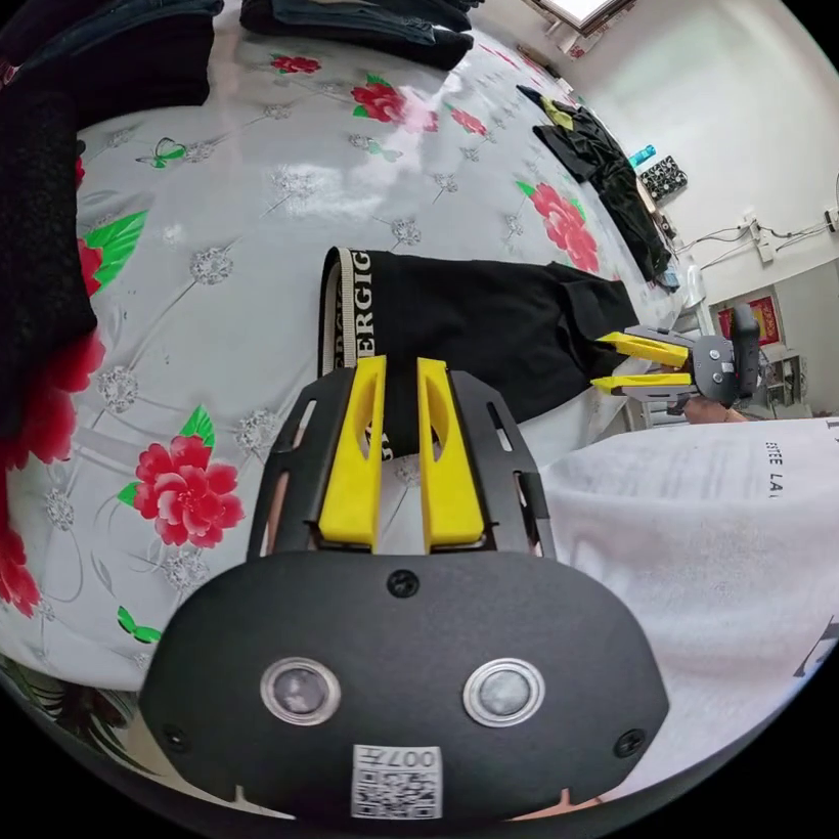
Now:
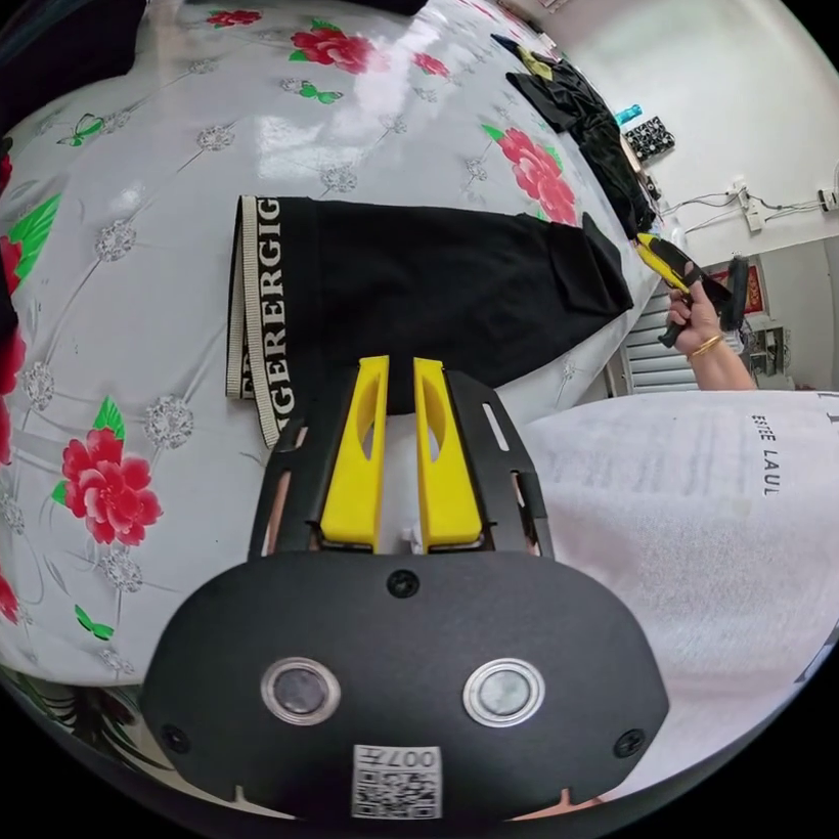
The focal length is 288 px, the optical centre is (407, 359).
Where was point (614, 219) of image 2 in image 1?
[632, 263]
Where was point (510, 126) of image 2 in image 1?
[539, 181]
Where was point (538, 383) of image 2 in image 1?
[570, 413]
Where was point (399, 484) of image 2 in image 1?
hidden
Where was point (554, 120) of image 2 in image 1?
[576, 170]
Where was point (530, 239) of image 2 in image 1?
[559, 287]
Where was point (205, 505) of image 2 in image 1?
hidden
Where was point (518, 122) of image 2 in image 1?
[545, 176]
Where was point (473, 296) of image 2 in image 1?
[515, 338]
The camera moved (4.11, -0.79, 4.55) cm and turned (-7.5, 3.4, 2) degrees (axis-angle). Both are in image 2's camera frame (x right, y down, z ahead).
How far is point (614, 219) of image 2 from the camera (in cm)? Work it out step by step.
In image 1: (632, 263)
Lens distortion: too large to triangulate
Depth by eye ≈ 65.1 cm
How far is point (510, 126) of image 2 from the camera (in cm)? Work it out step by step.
In image 1: (539, 181)
Lens distortion: too large to triangulate
Depth by eye ≈ 43.0 cm
